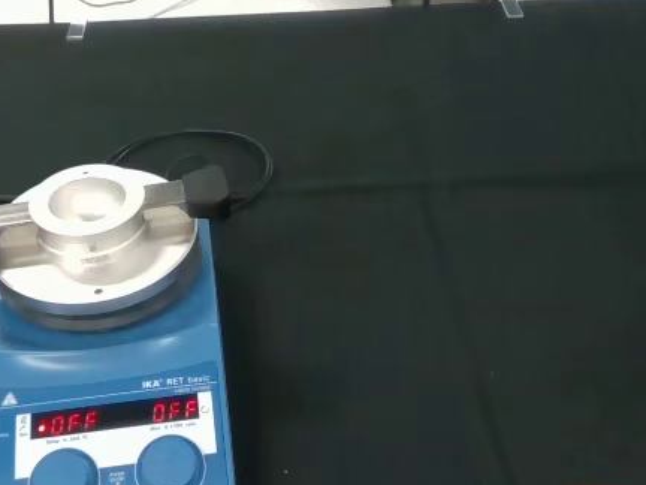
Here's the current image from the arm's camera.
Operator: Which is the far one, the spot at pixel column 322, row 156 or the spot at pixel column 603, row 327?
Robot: the spot at pixel column 322, row 156
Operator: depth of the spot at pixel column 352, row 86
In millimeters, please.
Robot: 933 millimetres
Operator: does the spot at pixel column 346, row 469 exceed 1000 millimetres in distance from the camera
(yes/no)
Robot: no
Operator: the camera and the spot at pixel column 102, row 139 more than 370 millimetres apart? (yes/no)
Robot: yes
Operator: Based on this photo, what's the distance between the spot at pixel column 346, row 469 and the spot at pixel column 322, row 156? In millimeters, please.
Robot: 340 millimetres
